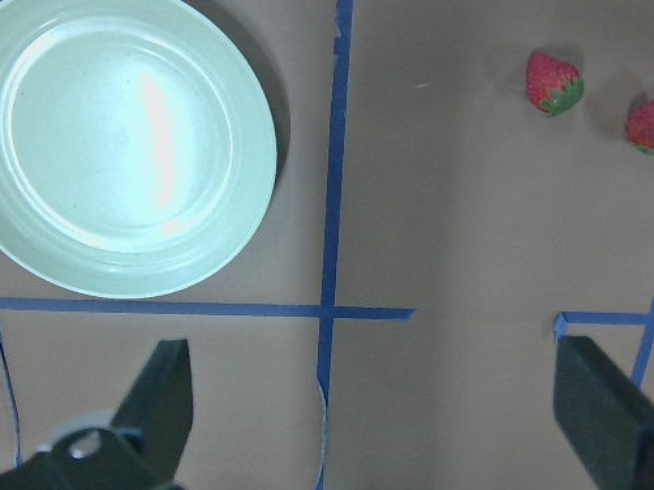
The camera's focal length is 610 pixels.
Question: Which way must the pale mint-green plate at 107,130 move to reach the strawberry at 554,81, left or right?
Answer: Right

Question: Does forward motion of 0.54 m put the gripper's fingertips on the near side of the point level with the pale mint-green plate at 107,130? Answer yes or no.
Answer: No

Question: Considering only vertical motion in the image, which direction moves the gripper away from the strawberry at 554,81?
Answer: Down

